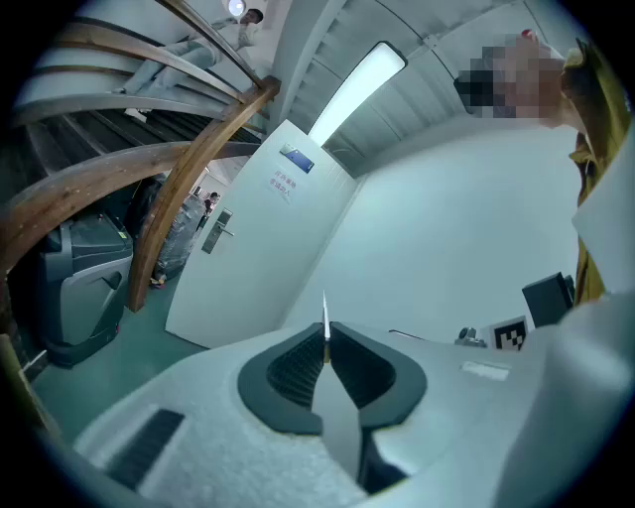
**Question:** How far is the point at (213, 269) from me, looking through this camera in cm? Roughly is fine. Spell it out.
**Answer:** Ninety-seven centimetres

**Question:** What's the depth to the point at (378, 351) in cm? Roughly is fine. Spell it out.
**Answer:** Seven centimetres

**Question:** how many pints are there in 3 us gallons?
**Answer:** there are 24 us pints in 3 us gallons.

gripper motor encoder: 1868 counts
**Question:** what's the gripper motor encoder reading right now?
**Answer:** the gripper motor encoder reads 1868 counts.

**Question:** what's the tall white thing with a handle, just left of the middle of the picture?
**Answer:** door

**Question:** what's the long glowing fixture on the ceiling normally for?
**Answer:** lighting up the room

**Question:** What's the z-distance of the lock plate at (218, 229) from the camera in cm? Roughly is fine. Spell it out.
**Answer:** Ninety-four centimetres

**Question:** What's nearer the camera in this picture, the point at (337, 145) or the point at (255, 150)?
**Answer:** The point at (337, 145)

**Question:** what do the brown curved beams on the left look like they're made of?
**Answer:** wood

